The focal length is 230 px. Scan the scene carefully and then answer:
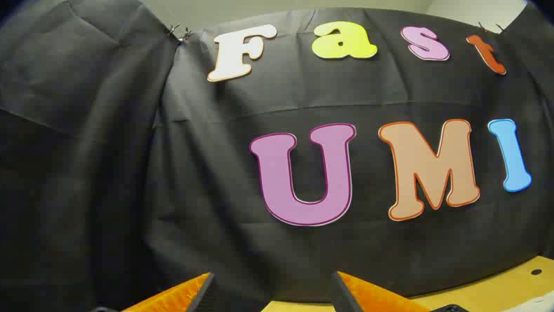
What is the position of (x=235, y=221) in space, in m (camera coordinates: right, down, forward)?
(-0.125, 0.222, 0.639)

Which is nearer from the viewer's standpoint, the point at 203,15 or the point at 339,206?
the point at 339,206

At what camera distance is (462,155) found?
494 mm

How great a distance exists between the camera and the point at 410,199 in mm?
524

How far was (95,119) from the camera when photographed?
49.2 cm

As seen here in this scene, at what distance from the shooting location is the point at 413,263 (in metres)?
0.487

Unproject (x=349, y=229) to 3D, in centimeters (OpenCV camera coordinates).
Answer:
(20.1, 22.4, 56.1)

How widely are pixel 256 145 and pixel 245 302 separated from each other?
603 millimetres

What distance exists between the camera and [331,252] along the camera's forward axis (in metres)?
0.565

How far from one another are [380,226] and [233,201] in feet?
1.421

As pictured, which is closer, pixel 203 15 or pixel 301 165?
pixel 301 165

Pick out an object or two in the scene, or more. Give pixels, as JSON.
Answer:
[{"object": "wooden tabletop", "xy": [499, 295]}]

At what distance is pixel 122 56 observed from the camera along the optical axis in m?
0.584

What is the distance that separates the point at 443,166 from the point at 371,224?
28.6 cm

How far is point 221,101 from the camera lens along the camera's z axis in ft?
2.373

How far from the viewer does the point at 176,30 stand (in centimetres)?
88.4

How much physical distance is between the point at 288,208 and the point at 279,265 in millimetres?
206

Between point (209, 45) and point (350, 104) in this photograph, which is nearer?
point (350, 104)
